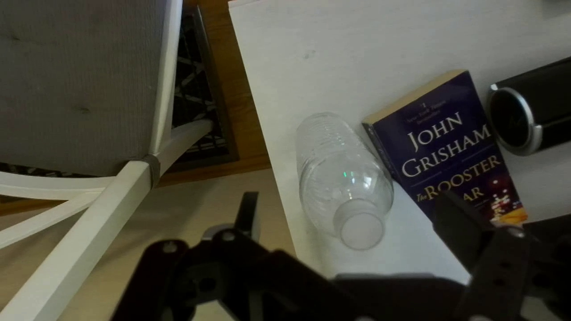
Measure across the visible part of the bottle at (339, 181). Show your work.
Actual size ≈ 6.1 cm
Endpoints: (305, 212), (372, 154)
Size in the image = √((372 - 305)² + (212 - 154)²) = 89 px
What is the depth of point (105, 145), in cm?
53.0
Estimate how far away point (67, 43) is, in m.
0.470
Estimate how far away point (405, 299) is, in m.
0.087
